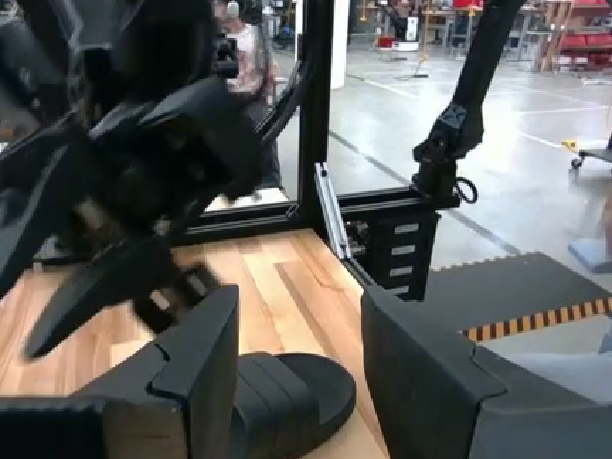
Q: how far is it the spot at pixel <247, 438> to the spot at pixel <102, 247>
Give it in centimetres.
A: 20.7 centimetres
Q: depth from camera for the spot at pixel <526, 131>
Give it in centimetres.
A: 479.3 centimetres
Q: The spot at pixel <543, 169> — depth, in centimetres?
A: 379.4 centimetres
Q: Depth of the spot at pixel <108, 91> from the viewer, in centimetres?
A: 21.1 centimetres
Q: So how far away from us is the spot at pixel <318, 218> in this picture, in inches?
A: 29.8 inches
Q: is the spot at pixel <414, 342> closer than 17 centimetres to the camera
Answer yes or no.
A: yes
